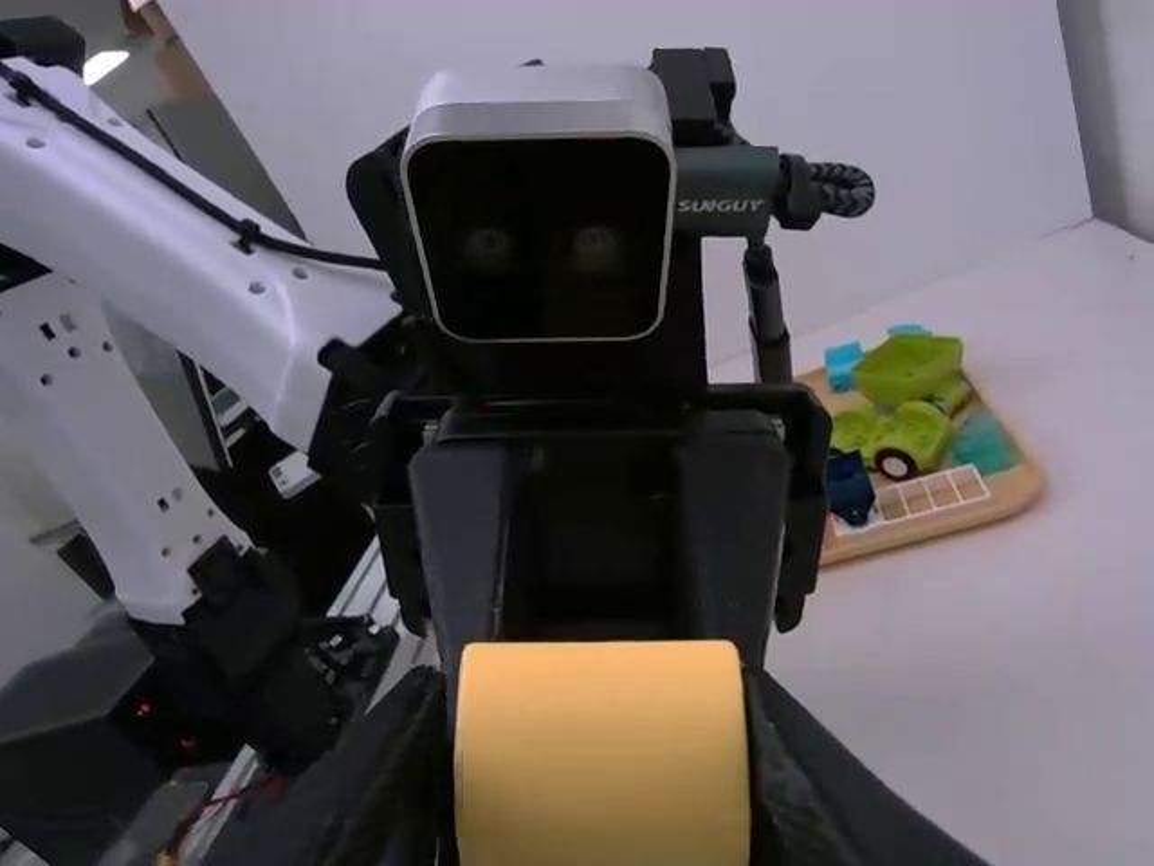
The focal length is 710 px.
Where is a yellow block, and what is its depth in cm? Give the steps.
Position in the image: (603, 753)
Endpoints: (457, 753), (747, 753)
Span in pixels = 747 - 457 = 290 px
Physical span ≈ 3.2 cm
Distance = focal length * physical span / span in pixels = 710 * 3.2 / 290 = 7.8 cm
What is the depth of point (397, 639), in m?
0.577
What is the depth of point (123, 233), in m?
0.254
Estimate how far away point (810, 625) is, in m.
0.440
